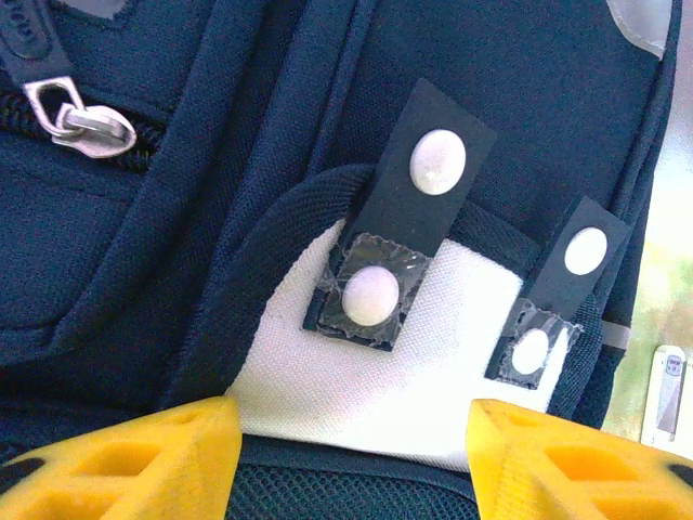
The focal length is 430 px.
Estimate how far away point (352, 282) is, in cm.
10.3
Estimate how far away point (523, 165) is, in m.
0.136
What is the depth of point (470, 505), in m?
0.124
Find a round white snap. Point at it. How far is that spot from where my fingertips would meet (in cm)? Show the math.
Where the fingertips would meet: at (351, 392), depth ~ 9.5 cm
Round white snap: at (439, 156), depth ~ 10.2 cm
Forward = object depth - fingertip depth = 10.2 - 9.5 = 0.7 cm
Right of the fingertips ~ 2.1 cm
Down from the fingertips ~ -5.5 cm
Total distance = sqrt(forward**2 + right**2 + down**2) = sqrt(0.7**2 + 2.1**2 + (-5.5)**2) = 5.9 cm
